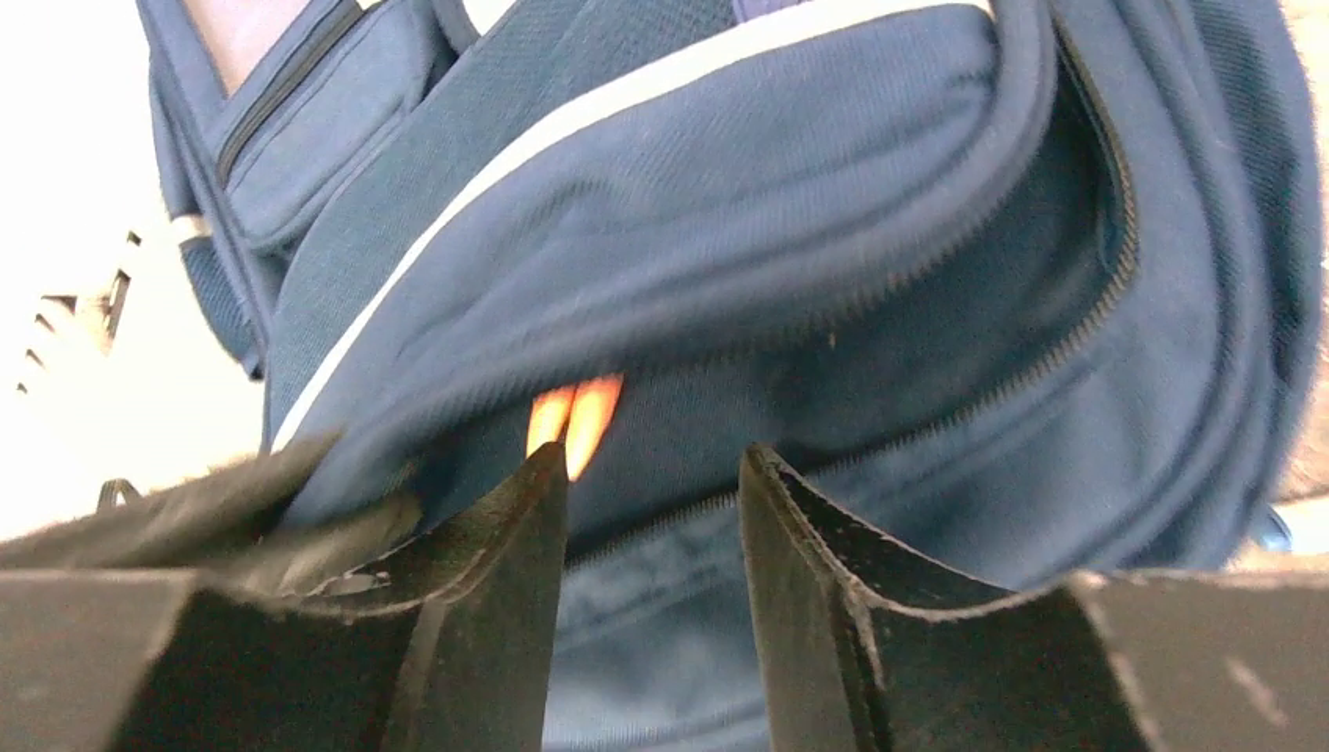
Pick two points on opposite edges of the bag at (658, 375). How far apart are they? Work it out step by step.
Physical span ≈ 27.4 cm
Endpoints: (268, 375), (1309, 375)
Span in the image = 1309 − 268 = 1041 px
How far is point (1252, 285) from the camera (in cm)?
12.0
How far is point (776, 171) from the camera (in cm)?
8.9
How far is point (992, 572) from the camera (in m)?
0.128
